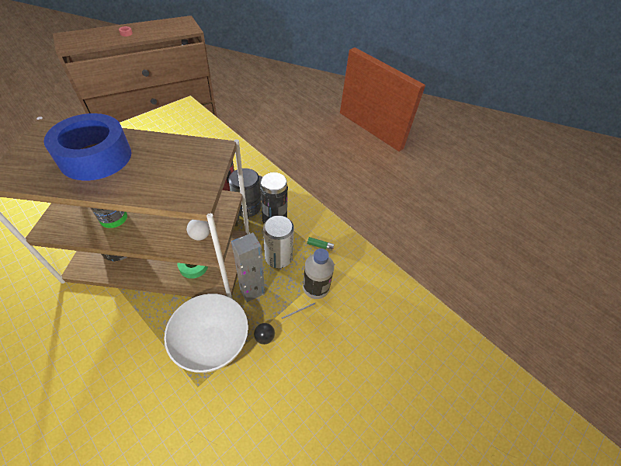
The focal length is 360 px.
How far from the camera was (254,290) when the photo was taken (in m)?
0.757

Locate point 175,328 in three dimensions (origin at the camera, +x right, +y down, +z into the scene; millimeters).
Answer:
(-265, 188, 695)

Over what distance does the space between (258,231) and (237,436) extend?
0.456 meters

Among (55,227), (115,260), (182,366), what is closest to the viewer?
(182,366)

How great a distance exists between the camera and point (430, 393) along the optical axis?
2.265 feet

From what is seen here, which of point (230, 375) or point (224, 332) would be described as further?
point (224, 332)

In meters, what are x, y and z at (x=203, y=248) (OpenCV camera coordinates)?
(-0.204, 0.029, 0.678)

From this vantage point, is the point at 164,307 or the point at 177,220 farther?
the point at 164,307

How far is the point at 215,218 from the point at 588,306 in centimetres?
197.2

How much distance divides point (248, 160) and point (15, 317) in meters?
0.664

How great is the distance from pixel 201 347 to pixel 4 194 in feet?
1.377

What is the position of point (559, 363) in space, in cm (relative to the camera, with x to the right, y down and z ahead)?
(112.7, 58.9, 160.8)

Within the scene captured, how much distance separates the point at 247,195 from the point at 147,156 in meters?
0.277

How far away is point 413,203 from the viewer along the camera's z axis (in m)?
2.160

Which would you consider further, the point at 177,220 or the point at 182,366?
the point at 177,220

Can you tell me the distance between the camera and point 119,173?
0.592 metres

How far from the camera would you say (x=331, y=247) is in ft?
2.846

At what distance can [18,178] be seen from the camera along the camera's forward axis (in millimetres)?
571

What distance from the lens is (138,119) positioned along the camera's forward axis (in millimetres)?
1145

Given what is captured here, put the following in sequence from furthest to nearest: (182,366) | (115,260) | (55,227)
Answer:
(115,260) → (55,227) → (182,366)

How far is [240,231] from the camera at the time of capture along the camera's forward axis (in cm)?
87.9

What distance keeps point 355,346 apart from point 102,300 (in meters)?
0.550

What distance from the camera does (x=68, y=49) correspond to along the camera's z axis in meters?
1.400
